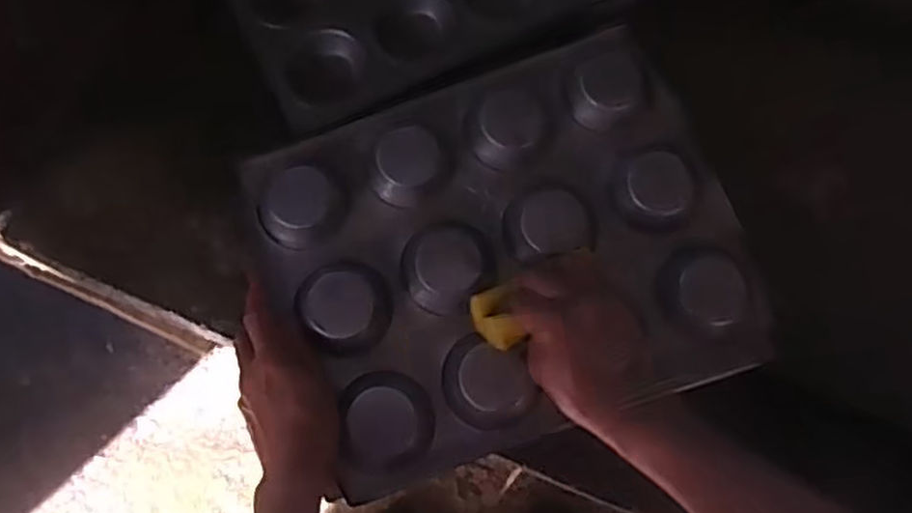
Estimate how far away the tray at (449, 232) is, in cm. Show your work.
Opposite edges: (307, 331), (720, 184)
Actual size: about 31.6 cm
Size in the image = sqrt((720 - 307)^2 + (331 - 184)^2) = 438 px
Focal length: about 740 px
Depth = focal length * actual size / size in the image = 740 * 31.6 / 438 = 53.4 cm
